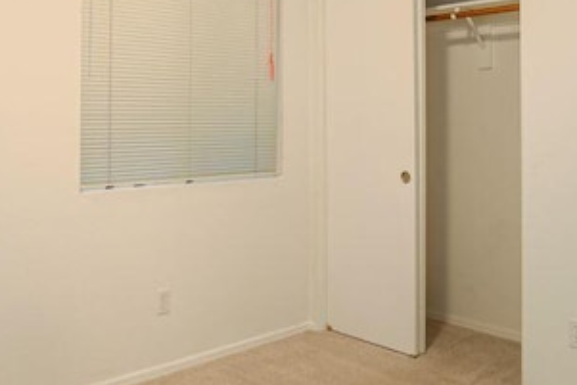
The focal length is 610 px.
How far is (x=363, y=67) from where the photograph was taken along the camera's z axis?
3528 mm

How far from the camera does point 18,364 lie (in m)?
2.73

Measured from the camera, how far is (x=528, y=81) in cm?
283

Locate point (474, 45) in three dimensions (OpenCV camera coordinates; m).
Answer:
(1.17, -0.94, 3.79)

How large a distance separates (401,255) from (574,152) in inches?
44.2

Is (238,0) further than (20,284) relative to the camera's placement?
Yes

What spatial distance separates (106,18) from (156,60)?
1.10 feet

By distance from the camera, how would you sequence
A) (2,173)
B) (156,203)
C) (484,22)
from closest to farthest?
(2,173) < (156,203) < (484,22)

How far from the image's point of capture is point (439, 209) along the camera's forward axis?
13.7 ft

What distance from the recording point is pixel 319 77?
3786 millimetres

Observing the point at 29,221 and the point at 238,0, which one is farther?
the point at 238,0

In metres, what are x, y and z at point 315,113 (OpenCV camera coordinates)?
(0.17, -0.51, 3.82)

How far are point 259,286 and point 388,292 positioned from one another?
73cm

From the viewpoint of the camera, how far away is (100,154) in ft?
9.59

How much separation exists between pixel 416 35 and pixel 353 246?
4.25 feet

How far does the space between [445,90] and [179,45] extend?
1840 millimetres

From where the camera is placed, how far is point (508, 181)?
380 centimetres

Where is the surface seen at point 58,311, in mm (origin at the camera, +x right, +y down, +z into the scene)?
(-1040, 522, 2832)

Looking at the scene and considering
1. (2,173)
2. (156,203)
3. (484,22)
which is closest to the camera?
(2,173)

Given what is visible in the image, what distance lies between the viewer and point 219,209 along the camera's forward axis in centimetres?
340

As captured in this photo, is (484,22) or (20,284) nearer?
(20,284)

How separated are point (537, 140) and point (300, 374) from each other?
1.65 meters

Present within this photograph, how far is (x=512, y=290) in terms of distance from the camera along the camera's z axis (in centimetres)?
385
